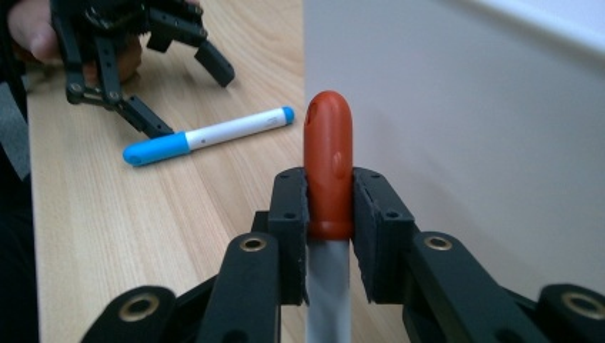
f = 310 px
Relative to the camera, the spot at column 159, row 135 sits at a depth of 241 mm.
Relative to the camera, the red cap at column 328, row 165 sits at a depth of 97 mm.
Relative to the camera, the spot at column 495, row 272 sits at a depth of 129 mm.
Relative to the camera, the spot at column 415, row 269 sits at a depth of 67 mm.
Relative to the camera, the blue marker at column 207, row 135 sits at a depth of 242 mm.
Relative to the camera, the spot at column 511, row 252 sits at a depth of 120 mm.
